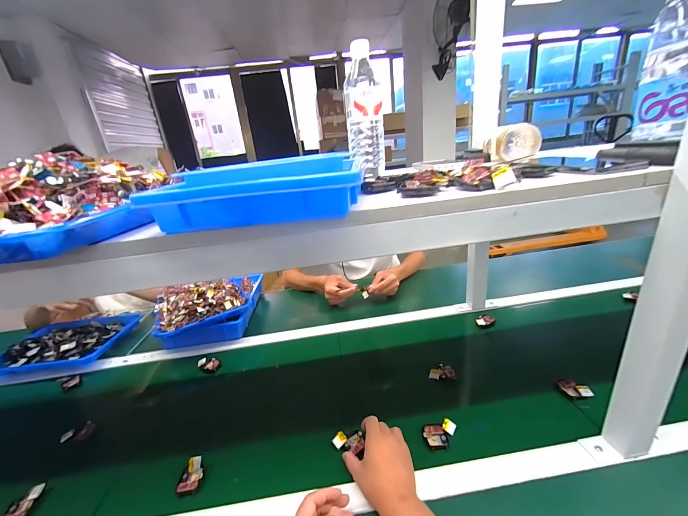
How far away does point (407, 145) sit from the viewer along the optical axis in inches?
104.90

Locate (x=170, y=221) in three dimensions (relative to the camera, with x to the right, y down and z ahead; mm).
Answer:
(-169, -36, 286)

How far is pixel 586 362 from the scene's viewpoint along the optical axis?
763 mm

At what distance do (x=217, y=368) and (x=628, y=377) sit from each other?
0.78 m

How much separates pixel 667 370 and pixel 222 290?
92.3 cm

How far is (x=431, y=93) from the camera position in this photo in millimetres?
2304

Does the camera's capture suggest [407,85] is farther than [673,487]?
Yes

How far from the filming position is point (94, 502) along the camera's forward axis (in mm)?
472

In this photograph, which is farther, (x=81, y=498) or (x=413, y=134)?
(x=413, y=134)

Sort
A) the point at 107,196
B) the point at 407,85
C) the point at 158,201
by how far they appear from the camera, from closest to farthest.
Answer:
the point at 158,201 < the point at 107,196 < the point at 407,85

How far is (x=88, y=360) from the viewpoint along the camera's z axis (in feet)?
2.49

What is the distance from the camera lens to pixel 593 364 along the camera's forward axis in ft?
2.44

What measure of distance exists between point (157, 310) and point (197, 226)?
66.2cm

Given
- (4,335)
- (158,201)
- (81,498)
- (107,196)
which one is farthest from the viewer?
(4,335)

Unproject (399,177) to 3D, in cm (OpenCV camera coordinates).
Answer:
(7.7, -11.2, 40.8)

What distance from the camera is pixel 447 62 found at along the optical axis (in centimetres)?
211.5

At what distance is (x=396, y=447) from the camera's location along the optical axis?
1.399 feet

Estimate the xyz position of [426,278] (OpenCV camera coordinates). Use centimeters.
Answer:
(30.4, 7.4, 108.3)

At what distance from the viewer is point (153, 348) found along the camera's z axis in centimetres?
87.1

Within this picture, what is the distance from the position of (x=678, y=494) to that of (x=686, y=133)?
45.0cm

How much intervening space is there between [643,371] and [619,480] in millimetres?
153

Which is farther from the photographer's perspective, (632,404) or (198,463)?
(198,463)

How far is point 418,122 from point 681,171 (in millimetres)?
2403
